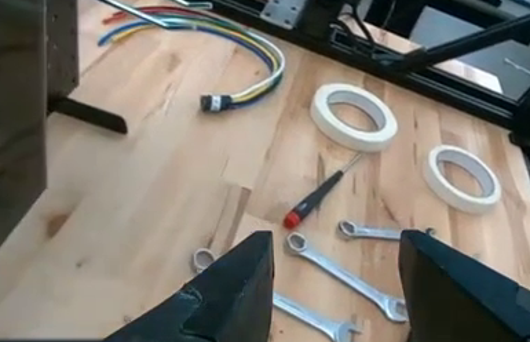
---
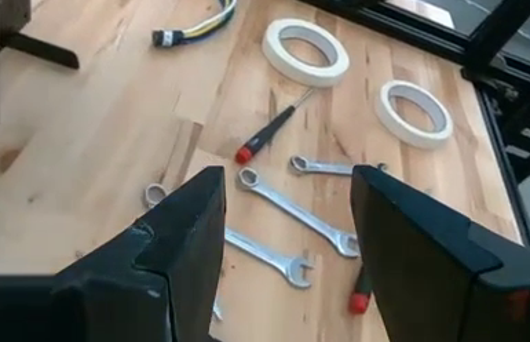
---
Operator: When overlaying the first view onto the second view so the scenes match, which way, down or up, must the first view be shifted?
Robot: up
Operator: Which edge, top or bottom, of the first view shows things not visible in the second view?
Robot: top
